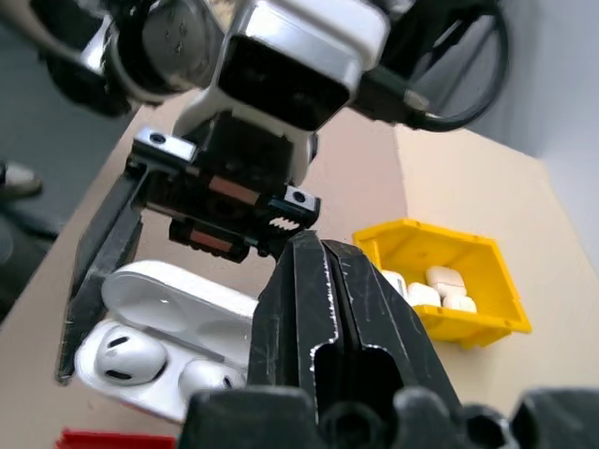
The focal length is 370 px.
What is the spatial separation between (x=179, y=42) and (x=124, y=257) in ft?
0.488

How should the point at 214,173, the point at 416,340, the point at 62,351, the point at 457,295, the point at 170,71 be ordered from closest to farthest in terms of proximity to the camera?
the point at 416,340 < the point at 62,351 < the point at 214,173 < the point at 170,71 < the point at 457,295

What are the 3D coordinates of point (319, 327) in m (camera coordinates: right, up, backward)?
(0.004, -0.017, -0.060)

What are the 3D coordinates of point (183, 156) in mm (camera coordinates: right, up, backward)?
(-40, 24, -132)

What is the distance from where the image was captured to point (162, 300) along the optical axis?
4.07 inches

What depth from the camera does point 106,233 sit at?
0.378 ft

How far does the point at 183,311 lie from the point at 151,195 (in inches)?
2.09

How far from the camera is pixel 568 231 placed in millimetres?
675

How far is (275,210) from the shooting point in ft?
0.474

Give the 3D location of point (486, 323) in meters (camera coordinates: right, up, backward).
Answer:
(0.185, -0.097, -0.357)

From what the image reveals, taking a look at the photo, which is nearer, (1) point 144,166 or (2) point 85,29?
(1) point 144,166

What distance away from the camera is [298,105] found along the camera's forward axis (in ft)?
0.402

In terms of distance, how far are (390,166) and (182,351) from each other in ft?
1.686

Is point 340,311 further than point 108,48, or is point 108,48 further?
point 108,48

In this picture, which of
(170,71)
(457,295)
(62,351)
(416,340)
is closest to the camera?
(416,340)

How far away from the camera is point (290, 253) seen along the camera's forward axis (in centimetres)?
7.9

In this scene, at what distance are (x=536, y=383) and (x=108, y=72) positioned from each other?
1.763 feet

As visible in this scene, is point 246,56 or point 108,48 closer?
point 246,56

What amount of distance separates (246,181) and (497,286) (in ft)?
1.281

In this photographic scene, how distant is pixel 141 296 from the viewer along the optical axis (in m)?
0.104

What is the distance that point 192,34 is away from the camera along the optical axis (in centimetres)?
20.4

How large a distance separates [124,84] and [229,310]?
229 mm

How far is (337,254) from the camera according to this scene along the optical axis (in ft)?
0.260
